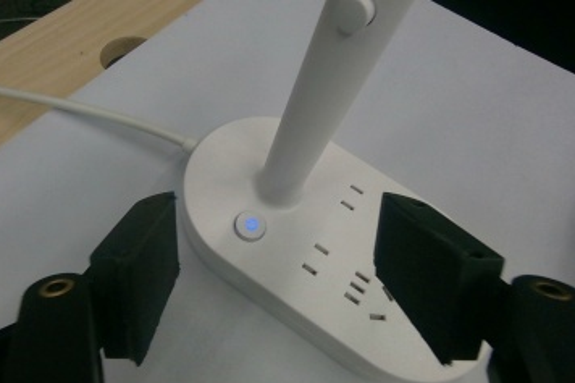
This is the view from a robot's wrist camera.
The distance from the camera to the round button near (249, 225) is 17.5cm.
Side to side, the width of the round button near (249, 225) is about 1.5cm.
